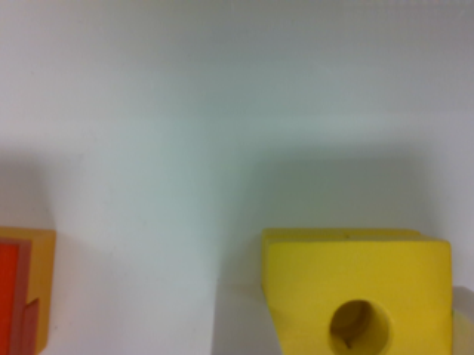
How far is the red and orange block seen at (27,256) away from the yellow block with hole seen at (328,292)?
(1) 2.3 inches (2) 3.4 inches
(2) 3.4 inches
